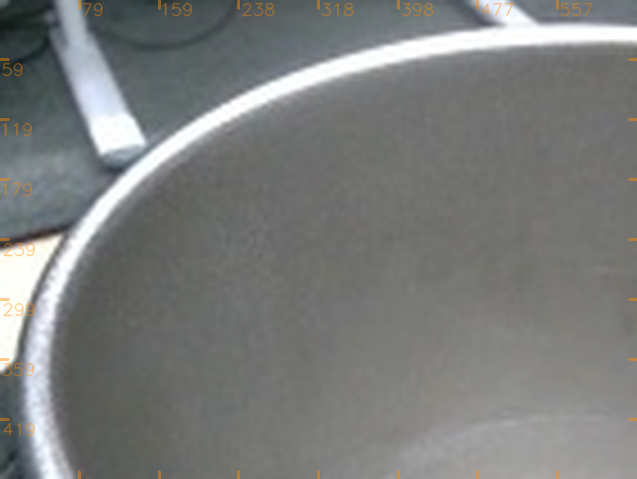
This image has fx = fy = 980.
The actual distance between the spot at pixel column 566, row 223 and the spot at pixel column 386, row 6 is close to 71 in.
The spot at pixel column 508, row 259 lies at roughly 5 in from the camera.
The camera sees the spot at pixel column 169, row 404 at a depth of 4 in.
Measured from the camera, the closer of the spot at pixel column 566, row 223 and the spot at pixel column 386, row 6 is the spot at pixel column 566, row 223.
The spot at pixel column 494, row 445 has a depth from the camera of 5 in.
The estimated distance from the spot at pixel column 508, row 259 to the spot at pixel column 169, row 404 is 2 in.
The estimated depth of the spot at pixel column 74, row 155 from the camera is 60 in.
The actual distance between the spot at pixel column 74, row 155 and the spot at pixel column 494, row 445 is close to 57 in.
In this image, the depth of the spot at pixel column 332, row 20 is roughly 72 in.
